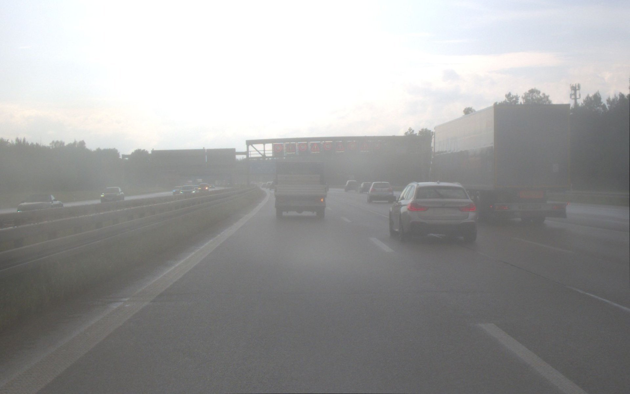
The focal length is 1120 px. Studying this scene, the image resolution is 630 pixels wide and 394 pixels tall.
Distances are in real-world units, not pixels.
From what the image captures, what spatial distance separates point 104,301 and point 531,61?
2497 cm

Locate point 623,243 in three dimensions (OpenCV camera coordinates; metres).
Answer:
(9.91, 1.60, 35.81)

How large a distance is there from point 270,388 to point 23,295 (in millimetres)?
5468

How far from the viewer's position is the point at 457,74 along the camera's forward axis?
35.9 metres

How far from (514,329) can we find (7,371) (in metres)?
4.79

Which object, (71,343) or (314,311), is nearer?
(71,343)

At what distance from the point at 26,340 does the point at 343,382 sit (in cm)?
357

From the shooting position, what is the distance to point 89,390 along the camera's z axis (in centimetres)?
780

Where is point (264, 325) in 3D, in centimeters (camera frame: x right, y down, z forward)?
(-49, 133, 1138)

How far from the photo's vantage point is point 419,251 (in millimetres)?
25268

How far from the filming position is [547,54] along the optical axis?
35.7 meters

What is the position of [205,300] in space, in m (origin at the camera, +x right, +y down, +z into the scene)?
(-1.28, 1.27, 13.42)

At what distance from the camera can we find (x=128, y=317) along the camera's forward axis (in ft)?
38.6

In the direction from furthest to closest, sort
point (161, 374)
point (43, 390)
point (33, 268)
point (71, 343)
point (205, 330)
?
1. point (33, 268)
2. point (205, 330)
3. point (71, 343)
4. point (161, 374)
5. point (43, 390)

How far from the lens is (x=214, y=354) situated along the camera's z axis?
929cm

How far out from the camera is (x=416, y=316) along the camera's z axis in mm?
11873

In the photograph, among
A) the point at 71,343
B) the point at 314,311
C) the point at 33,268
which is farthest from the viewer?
the point at 33,268

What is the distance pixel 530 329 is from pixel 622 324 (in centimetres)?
97

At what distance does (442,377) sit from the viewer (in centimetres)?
821

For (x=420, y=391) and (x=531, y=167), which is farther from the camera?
(x=531, y=167)

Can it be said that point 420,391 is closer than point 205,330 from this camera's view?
Yes

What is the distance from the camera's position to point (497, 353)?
932 centimetres

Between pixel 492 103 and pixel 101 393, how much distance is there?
97.2 feet
